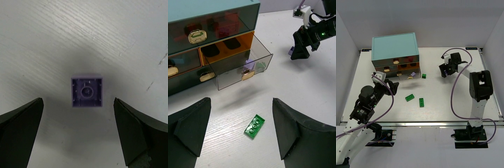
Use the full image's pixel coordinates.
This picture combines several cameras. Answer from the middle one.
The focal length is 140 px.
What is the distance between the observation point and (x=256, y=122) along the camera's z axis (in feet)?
1.301

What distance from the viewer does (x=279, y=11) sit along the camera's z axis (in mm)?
772

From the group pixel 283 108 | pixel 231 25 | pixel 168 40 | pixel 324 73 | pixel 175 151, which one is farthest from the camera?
pixel 324 73

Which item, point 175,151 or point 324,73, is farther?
point 324,73

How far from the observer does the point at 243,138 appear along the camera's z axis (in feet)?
1.238

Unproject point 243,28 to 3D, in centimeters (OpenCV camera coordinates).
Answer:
(-2.2, -14.7, 36.1)

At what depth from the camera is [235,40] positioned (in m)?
0.454

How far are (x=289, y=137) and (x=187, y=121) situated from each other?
6.9 cm

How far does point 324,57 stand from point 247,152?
51.9 cm

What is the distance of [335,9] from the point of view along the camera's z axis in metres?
0.395

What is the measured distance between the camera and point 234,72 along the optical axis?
1.054 feet

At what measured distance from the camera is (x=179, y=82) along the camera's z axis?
1.248ft

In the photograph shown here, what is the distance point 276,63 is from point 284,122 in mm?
469

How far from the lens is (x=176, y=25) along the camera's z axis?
25.0cm

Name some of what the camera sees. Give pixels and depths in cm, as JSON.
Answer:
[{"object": "flat green lego", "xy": [255, 126], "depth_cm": 39.5}]

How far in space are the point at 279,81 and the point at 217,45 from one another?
249mm

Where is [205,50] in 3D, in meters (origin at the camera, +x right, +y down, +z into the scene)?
(-0.140, -0.103, 0.410)

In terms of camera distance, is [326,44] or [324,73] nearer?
[324,73]
